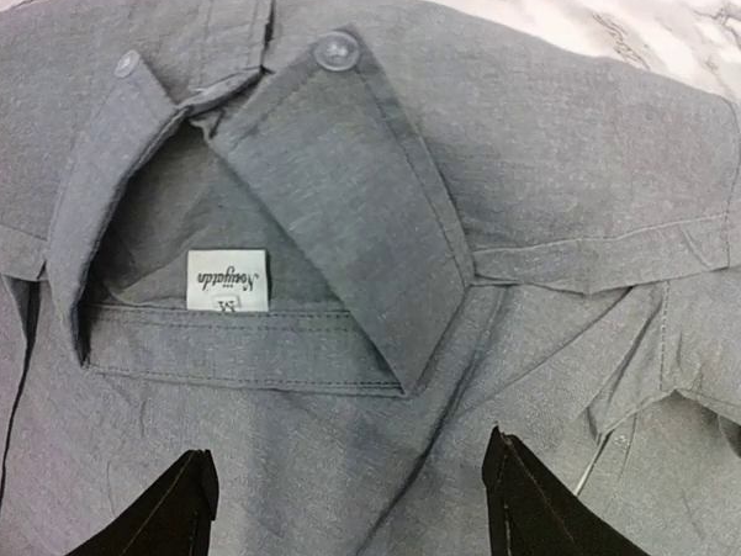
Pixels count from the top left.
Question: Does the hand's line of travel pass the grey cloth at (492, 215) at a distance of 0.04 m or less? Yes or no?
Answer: No.

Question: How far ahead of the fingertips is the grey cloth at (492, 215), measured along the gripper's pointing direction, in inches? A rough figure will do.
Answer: 3

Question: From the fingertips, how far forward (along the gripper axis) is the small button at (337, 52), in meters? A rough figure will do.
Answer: 0.06

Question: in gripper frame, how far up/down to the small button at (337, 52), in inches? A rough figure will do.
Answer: 4 up

